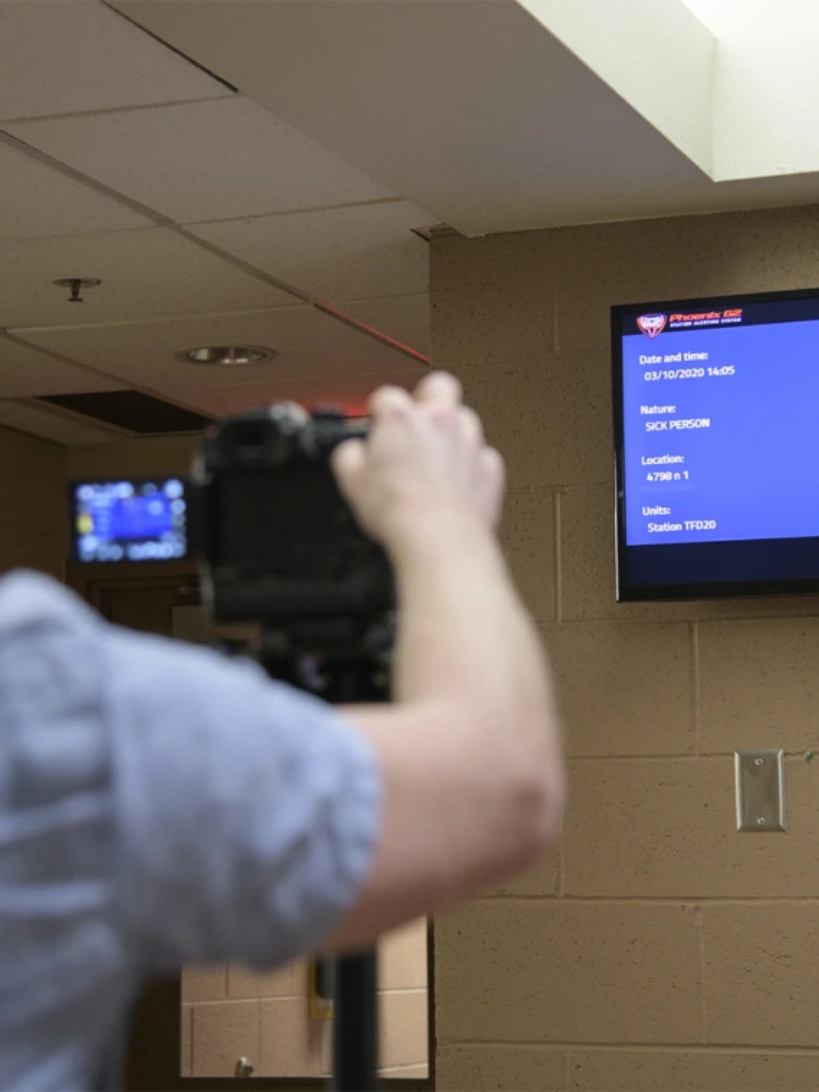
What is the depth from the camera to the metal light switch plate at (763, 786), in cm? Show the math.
Opposite edges: (759, 750), (761, 832)
Actual size across the view ≈ 15.2 cm
Size in the image = √((761 − 759)² + (832 − 750)²) = 82 px
Focal length ≈ 1840 px
Distance = focal length × actual size ÷ size in the image = 1840 × 15.2 ÷ 82 = 341.1 cm
